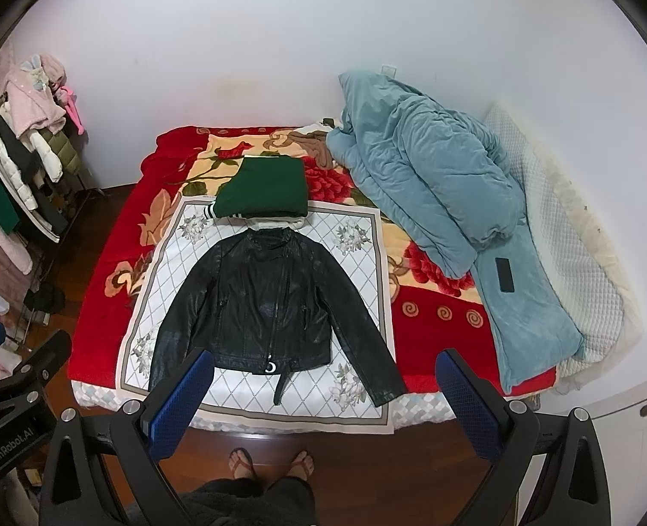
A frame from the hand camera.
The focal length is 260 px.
Compute the depth of the jacket at x=267, y=300 in camera coordinates. (Unit: centimetres) Digits only. Answer: 79.9
Work out how far the spot at x=523, y=190 is from the camera's viewpoint. (Unit: centimetres) Digits only. Answer: 105.4
Range to the spot at x=444, y=234? (Unit: centimetres) Digits only. Answer: 92.7
Please tell me the depth of the spot at x=248, y=167 as seen from the camera. (Unit: centimetres) Digits only. Answer: 97.2
